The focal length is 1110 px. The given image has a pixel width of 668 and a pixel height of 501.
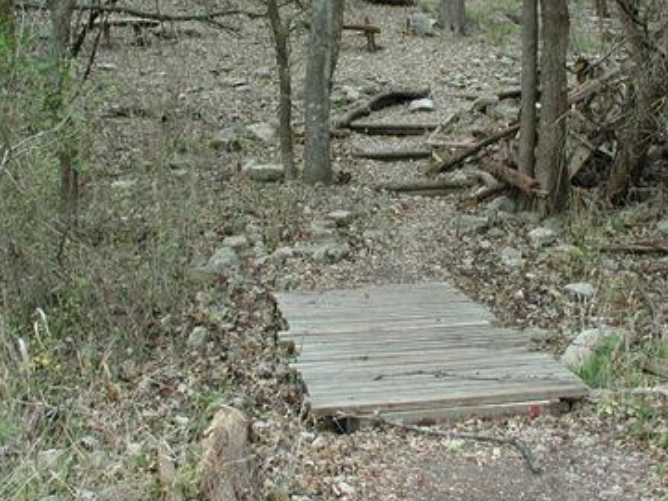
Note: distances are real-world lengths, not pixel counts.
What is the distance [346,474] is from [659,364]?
1994 millimetres

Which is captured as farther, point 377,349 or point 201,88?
point 201,88

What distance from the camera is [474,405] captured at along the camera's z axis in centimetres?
540

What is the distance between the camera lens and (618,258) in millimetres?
8023

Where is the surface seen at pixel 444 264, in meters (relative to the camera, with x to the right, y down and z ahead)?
(0.83, 0.10, 8.28)

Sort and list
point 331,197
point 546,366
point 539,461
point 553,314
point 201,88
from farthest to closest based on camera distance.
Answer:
point 201,88
point 331,197
point 553,314
point 546,366
point 539,461

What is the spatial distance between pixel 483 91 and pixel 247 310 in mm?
7172

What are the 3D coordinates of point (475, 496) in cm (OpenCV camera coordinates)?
(58, 100, 454)

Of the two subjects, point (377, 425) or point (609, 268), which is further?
point (609, 268)

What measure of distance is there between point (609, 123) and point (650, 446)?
15.4 ft

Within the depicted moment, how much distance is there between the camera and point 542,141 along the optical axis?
29.7ft

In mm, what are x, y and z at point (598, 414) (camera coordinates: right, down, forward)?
(1273, 789, 5335)

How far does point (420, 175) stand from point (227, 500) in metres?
7.11

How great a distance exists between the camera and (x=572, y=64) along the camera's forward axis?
36.9ft

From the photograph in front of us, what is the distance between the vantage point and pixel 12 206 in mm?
6535

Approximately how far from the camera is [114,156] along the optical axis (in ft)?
30.3

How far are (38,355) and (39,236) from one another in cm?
122

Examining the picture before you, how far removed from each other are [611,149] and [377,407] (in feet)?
16.8

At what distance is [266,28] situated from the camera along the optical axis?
16945 mm

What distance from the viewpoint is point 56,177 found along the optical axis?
22.8 ft

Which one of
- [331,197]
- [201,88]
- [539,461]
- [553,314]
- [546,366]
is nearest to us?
[539,461]

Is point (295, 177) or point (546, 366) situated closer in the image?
point (546, 366)

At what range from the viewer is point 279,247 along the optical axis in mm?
8448
